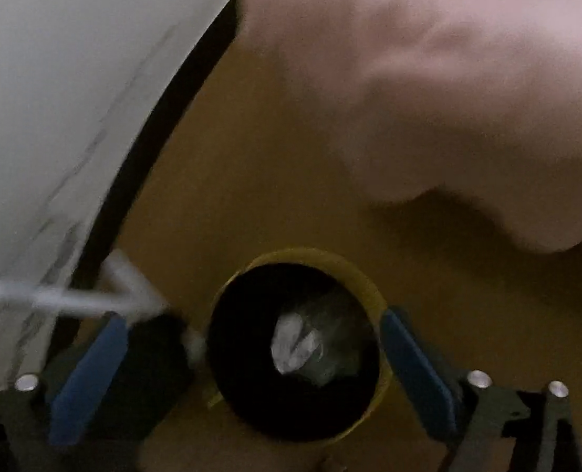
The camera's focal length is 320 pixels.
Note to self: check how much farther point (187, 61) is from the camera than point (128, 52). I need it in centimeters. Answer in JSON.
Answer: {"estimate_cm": 14.8}
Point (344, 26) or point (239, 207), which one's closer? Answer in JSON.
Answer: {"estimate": "point (344, 26)"}
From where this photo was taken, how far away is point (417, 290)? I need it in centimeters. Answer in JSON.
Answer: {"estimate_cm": 50.5}
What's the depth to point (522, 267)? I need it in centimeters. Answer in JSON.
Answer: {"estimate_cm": 43.8}
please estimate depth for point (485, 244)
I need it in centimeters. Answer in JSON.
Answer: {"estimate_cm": 47.3}
